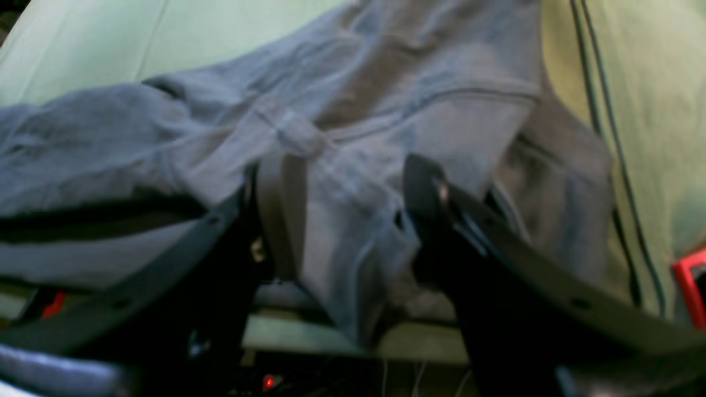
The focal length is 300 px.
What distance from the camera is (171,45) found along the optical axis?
30.3 cm

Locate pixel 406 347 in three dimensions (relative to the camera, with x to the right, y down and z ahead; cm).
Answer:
(2.4, 6.9, 14.1)

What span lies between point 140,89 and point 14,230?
16.0cm

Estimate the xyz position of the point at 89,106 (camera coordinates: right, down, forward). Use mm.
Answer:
(-238, -83, 268)

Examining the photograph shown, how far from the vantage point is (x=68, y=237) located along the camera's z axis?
0.226 m

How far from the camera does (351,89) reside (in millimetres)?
183

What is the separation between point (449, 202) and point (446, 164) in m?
0.052

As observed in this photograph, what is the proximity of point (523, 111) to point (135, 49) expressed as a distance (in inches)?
15.02

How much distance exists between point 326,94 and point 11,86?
46.2cm

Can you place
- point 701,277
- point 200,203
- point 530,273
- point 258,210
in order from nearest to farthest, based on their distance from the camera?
point 530,273, point 258,210, point 701,277, point 200,203

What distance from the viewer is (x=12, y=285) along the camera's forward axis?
0.768 ft

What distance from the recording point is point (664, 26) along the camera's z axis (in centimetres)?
16.5

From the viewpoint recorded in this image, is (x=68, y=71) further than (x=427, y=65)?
Yes

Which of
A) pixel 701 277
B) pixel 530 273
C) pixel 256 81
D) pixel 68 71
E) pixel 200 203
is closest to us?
pixel 530 273

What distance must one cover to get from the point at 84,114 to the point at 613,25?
40.5 centimetres

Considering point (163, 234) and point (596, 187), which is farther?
point (163, 234)

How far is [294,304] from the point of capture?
16.0 centimetres

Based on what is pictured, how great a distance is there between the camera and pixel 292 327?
16.0 centimetres

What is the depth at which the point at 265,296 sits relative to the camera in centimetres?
16.4

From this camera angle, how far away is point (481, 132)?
13.2 cm

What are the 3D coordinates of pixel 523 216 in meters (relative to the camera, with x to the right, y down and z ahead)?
(0.075, 0.008, 0.134)

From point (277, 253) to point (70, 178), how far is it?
218mm

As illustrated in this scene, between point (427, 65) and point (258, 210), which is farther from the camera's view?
point (427, 65)
